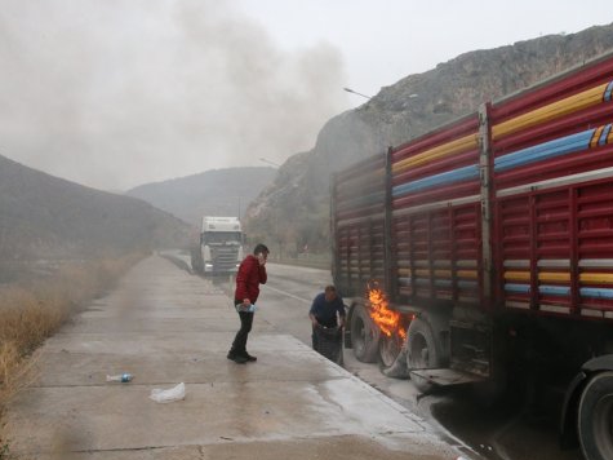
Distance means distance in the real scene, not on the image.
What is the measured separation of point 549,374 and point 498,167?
78.3 inches

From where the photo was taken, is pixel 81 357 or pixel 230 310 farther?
pixel 230 310

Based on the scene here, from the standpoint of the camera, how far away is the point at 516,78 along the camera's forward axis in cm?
4411

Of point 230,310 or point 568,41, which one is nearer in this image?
point 230,310

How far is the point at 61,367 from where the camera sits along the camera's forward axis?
7.50 m

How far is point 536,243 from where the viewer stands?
16.8 ft

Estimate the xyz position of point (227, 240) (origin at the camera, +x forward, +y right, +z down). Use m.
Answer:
(30.48, -3.67, 0.53)

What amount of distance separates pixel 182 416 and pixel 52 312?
636 cm

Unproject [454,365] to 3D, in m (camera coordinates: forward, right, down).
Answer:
(6.74, 1.62, 1.48)

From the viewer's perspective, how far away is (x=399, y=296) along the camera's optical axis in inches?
325

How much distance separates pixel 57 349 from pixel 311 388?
13.4ft

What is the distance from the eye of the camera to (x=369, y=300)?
9.23 m

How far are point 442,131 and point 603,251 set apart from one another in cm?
309

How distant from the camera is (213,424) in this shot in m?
5.06

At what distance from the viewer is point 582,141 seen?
4553mm

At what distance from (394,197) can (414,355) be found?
2111 mm

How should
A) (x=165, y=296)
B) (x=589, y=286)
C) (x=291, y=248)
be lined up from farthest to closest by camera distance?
(x=291, y=248), (x=165, y=296), (x=589, y=286)

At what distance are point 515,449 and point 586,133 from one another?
2.62 metres

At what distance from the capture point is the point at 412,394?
286 inches

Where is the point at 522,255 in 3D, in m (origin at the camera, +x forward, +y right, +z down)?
(5.38, 1.89, 0.22)

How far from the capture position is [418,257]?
300 inches

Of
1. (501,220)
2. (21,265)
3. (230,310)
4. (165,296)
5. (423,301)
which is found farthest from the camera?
(21,265)
